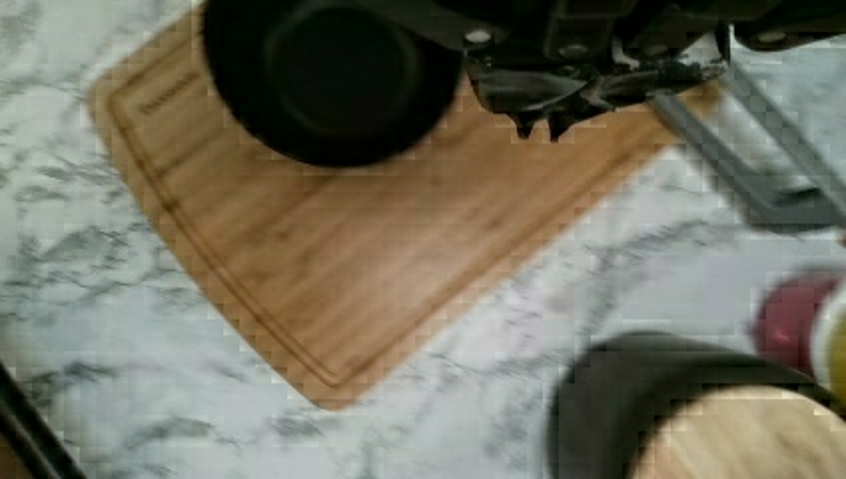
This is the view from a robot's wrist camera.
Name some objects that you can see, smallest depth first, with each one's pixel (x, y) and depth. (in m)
round wooden lid: [753, 432], 0.324 m
black pot: [30, 440], 0.365 m
black pot: [623, 390], 0.370 m
red object: [783, 328], 0.445 m
wooden cutting board: [336, 278], 0.447 m
black pot: [320, 82], 0.449 m

